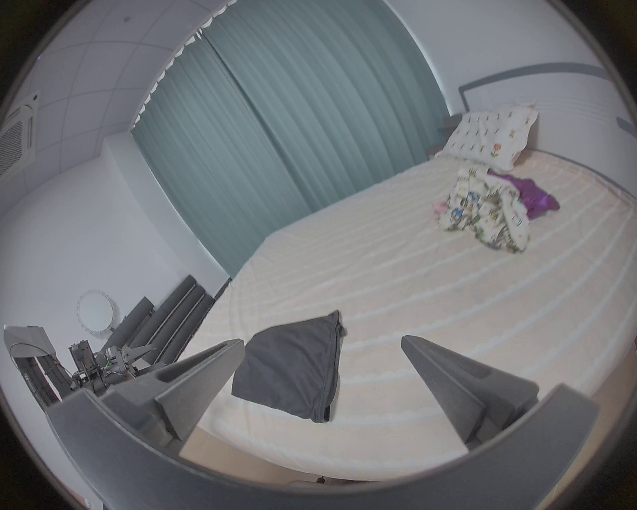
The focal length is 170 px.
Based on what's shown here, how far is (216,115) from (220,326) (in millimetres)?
1958

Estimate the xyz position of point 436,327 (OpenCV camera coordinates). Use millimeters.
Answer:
(229, 139, 279)

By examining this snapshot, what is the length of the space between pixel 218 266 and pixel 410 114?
300.4 centimetres

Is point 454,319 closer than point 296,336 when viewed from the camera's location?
Yes

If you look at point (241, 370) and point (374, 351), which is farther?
point (241, 370)

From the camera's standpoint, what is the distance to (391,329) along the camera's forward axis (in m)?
0.330

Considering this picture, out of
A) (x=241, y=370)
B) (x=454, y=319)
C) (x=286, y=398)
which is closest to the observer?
(x=454, y=319)

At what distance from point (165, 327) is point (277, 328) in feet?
6.481

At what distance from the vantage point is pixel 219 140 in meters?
1.455

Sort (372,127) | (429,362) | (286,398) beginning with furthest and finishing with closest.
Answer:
(372,127) → (286,398) → (429,362)

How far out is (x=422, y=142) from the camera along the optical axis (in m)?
1.246

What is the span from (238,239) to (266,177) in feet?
3.092

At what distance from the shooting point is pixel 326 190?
1649 mm

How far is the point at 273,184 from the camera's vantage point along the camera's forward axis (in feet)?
5.519

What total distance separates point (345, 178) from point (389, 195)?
0.761 meters

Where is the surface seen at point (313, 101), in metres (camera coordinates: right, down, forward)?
(-0.038, -1.338, 1.188)

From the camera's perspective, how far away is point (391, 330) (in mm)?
328

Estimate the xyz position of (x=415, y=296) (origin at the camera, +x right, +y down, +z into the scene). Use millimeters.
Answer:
(224, 94, 359)

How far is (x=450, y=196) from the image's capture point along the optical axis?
431 mm

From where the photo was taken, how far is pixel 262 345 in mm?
443

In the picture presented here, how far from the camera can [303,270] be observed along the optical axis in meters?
0.735

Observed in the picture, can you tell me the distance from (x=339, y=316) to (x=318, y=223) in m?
0.816

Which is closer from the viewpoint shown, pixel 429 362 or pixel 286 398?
pixel 429 362
